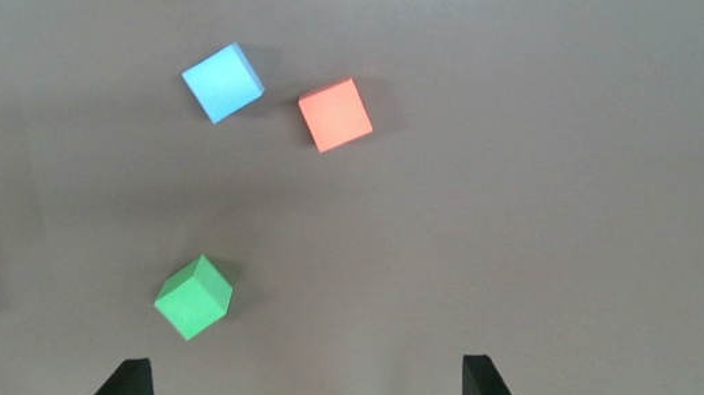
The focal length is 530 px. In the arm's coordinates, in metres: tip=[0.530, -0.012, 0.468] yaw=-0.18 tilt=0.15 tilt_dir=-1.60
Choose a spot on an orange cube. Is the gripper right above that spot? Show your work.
Orange cube: pixel (335, 114)
Spot straight below the gripper: (319, 128)
Error right in the image ≈ 0.017 m
Error up in the image ≈ 0.015 m
Image right, in the arm's axes = (cos(yaw), sin(yaw)) = (cos(-0.18), sin(-0.18)) = (0.984, -0.179)
Image up, in the arm's axes = (-sin(yaw), cos(yaw)) = (0.179, 0.984)
Move = error right × image right + error up × image up = 0.017 × (0.984, -0.179) + 0.015 × (0.179, 0.984) = (0.019, 0.012) m
Goal = tip + move = (0.530, -0.012) + (0.019, 0.012) = (0.549, 0.000) m
Length of the move = √(0.019² + 0.012²) = 0.022 m
Lined up (within 0.02 m)? 0.022 ≥ 0.02, so no
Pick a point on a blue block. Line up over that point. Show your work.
Blue block: pixel (223, 83)
Spot straight below the gripper: (319, 128)
Error right in the image ≈ -0.099 m
Error up in the image ≈ 0.050 m
Image right, in the arm's axes = (cos(yaw), sin(yaw)) = (cos(-0.18), sin(-0.18)) = (0.984, -0.179)
Image up, in the arm's axes = (-sin(yaw), cos(yaw)) = (0.179, 0.984)
Move = error right × image right + error up × image up = -0.099 × (0.984, -0.179) + 0.050 × (0.179, 0.984) = (-0.088, 0.067) m
Goal = tip + move = (0.530, -0.012) + (-0.088, 0.067) = (0.442, 0.055) m
Length of the move = √((-0.088)² + 0.067²) = 0.111 m
Already lined up (within 0.02 m)? 0.111 ≥ 0.02, so no
